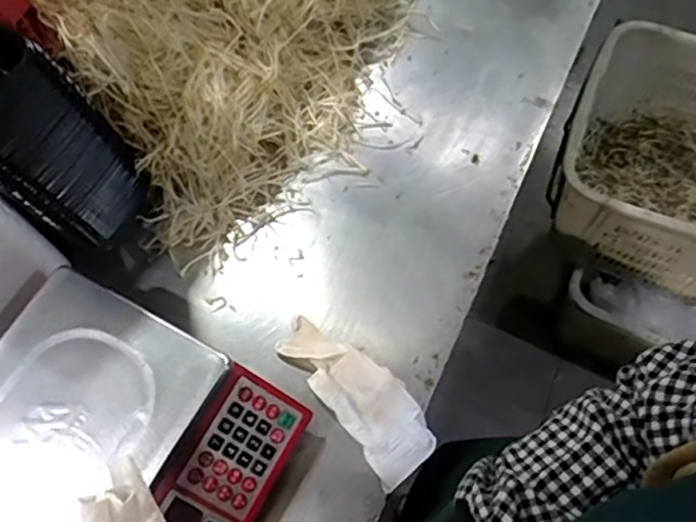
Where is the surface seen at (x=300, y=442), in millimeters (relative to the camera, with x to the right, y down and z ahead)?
(-51, 198, 697)

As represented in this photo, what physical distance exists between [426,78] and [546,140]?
3.652 feet

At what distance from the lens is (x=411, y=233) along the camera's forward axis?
0.821 meters

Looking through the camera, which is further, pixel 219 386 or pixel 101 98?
pixel 101 98

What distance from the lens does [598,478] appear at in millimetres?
380

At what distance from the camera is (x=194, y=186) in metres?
0.807

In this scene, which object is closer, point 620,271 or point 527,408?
point 620,271

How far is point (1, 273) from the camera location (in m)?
0.676

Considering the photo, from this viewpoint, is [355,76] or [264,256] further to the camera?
[355,76]

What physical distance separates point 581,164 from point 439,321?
0.910 m

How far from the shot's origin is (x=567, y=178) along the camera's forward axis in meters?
1.143

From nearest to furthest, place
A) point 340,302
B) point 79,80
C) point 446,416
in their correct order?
point 79,80
point 340,302
point 446,416

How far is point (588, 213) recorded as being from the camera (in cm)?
119.1

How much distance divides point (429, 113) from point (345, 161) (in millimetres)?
143

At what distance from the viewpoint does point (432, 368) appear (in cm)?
74.3

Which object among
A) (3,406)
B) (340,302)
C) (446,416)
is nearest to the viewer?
(3,406)

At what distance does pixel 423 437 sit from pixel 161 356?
0.294m

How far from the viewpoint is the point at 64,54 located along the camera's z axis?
68.2 cm

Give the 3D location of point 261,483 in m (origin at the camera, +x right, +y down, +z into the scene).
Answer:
(-0.088, 0.225, 0.649)

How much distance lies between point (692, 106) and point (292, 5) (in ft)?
3.677

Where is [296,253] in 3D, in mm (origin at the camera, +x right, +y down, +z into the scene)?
(-66, -10, 812)

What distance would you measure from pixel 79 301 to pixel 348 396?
0.304 meters

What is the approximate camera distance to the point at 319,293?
2.563 ft
